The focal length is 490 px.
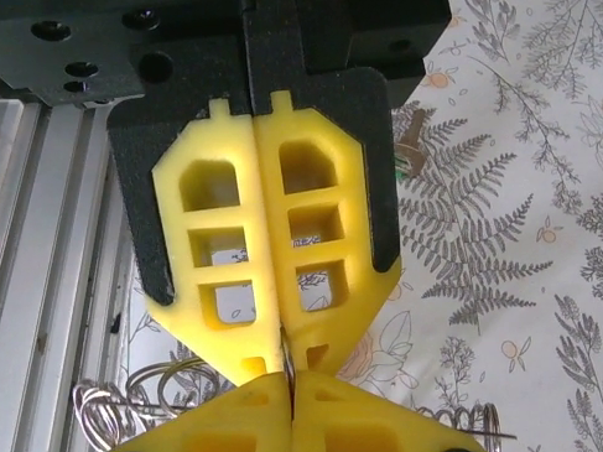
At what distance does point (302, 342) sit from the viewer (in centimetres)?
9.8

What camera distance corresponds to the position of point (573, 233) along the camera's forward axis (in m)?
0.286

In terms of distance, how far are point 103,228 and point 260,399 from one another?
0.763 feet

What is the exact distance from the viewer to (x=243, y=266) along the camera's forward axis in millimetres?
93

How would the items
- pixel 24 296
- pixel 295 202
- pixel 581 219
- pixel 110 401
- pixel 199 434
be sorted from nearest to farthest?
pixel 199 434
pixel 295 202
pixel 110 401
pixel 24 296
pixel 581 219

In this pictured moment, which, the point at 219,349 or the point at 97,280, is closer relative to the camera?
the point at 219,349

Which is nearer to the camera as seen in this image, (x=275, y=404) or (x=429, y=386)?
(x=275, y=404)

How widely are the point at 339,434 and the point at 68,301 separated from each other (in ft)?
0.767

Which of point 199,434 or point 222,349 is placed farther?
point 222,349

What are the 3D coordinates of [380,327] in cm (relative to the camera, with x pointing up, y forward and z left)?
(-5.4, 26.0, -4.2)

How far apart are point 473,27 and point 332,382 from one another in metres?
0.339

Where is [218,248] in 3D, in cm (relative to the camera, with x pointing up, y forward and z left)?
(-0.5, 10.3, 1.8)

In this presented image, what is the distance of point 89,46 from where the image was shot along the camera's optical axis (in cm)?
9.3

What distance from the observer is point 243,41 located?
92 millimetres

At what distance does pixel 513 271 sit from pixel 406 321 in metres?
0.069

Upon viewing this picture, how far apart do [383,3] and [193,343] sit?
0.087 metres

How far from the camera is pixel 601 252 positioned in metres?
0.281

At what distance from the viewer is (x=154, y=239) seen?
0.300ft

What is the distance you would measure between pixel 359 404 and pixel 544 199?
0.261 metres

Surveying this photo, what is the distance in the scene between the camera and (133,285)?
26.6cm

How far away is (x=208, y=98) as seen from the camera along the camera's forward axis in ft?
0.292

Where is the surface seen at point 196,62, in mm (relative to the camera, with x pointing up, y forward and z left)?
(31, 90, 20)

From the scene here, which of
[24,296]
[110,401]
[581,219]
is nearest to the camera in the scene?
[110,401]
